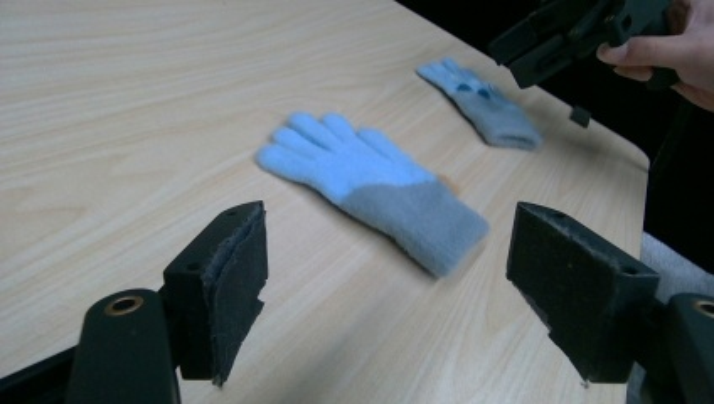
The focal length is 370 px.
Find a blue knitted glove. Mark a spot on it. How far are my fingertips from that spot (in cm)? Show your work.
Where the fingertips would meet: at (390, 223), depth ≈ 11.2 cm
Blue knitted glove: at (337, 159), depth ≈ 21.2 cm
Forward = object depth − fingertip depth = 21.2 − 11.2 = 10.0 cm
Right of the fingertips ≈ -2.1 cm
Down from the fingertips ≈ -3.1 cm
Straight-line distance = √(forward² + right² + down²) = √(10.0² + (-2.1)² + (-3.1)²) = 10.7 cm
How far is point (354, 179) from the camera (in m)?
0.20
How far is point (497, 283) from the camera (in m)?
0.20
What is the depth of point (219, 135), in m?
0.21
